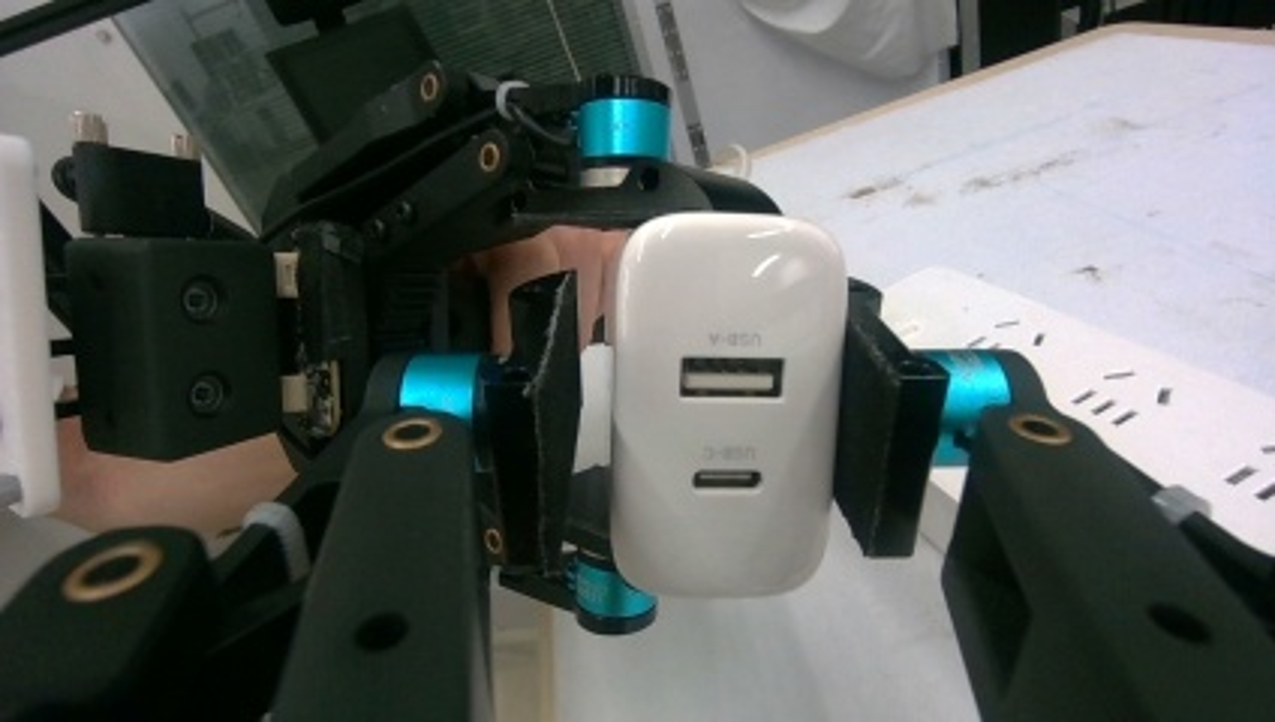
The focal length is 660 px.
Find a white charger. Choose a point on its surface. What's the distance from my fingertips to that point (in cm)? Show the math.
Where the fingertips would meet: at (688, 398), depth ≈ 11.2 cm
White charger: at (729, 314), depth ≈ 8.9 cm
Forward = object depth - fingertip depth = 8.9 - 11.2 = -2.3 cm
Right of the fingertips ≈ 0.4 cm
Down from the fingertips ≈ -1.3 cm
Total distance = √(forward² + right² + down²) = √((-2.3)² + 0.4² + (-1.3)²) = 2.7 cm
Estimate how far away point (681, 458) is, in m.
0.092
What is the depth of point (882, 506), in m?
0.084
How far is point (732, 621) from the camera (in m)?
0.204
